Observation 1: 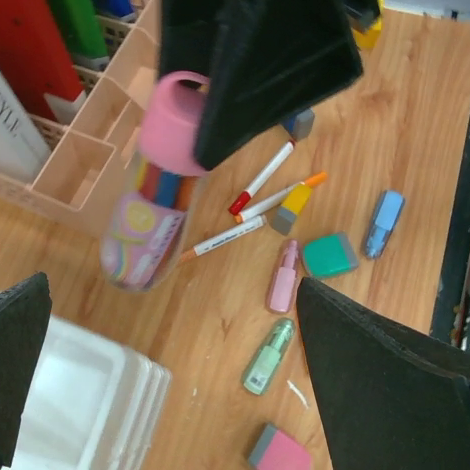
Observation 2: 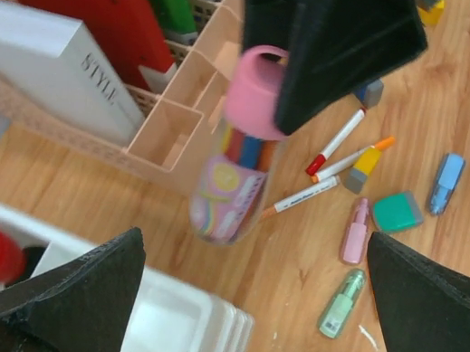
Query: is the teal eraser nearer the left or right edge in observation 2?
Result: right
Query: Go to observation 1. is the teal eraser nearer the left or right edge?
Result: right
